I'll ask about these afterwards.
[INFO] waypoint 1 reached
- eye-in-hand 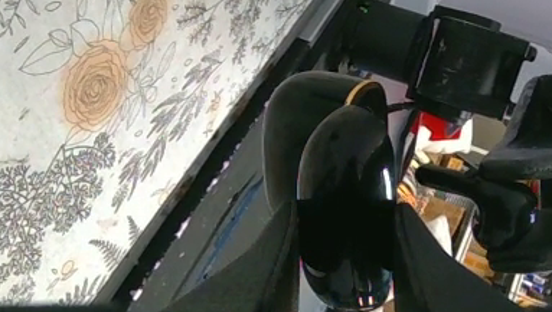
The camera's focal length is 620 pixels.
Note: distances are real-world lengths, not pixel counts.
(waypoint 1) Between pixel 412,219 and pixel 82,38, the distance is 7.2 inches.
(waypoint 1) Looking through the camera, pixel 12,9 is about 8.9 inches away.
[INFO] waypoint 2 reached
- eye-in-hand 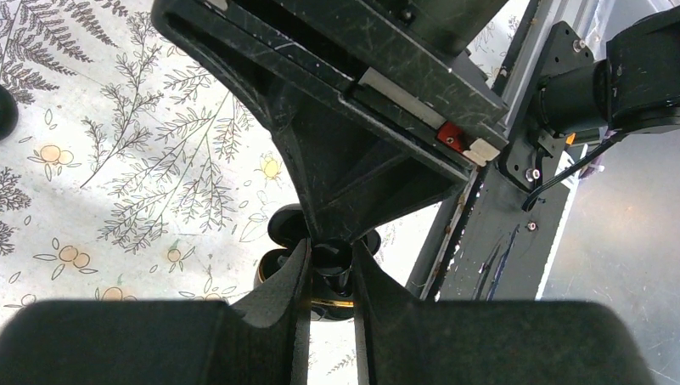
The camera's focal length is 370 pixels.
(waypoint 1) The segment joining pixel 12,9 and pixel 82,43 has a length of 1.6 inches.
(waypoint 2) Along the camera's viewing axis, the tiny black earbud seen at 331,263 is 5.8 inches out.
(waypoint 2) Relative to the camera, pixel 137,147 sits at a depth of 9.3 inches.
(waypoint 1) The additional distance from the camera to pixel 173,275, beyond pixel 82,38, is 6.0 inches.
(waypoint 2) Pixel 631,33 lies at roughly 11.5 inches from the camera.
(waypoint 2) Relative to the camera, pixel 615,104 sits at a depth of 11.9 inches.
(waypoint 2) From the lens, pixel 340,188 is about 5.4 inches away.
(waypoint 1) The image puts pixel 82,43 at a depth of 10.4 inches.
